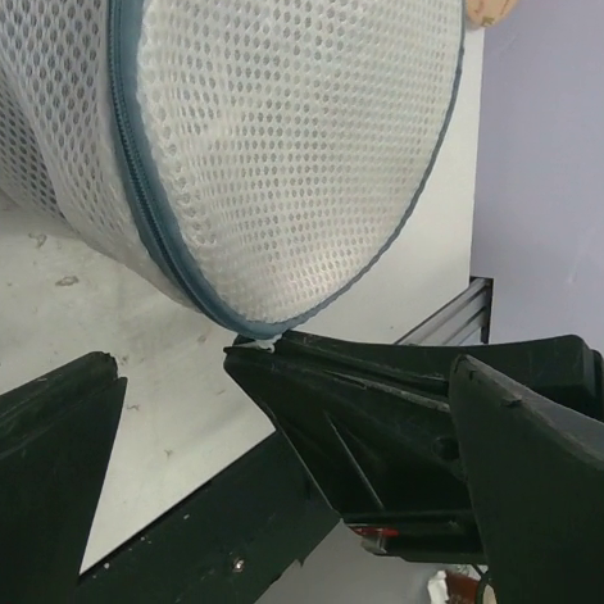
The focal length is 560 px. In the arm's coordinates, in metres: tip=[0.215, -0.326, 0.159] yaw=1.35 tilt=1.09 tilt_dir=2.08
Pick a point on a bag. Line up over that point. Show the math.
Bag: pixel (210, 122)
Going straight down, the gripper lands at: (6, 290)
Gap right in the picture ≈ -0.004 m
Gap up in the picture ≈ 0.063 m
Picture right, in the arm's axes = (cos(yaw), sin(yaw)) = (cos(1.35), sin(1.35)) = (0.219, 0.976)
Picture up, in the arm's axes = (-sin(yaw), cos(yaw)) = (-0.976, 0.219)
Move = gap right × picture right + gap up × picture up = -0.004 × (0.219, 0.976) + 0.063 × (-0.976, 0.219) = (-0.062, 0.010) m
New position = tip + move = (0.215, -0.326) + (-0.062, 0.010) = (0.153, -0.316) m
Distance to move = √((-0.062)² + 0.010²) = 0.063 m
Lined up already (within 0.02 m)? 0.063 ≥ 0.02, so no
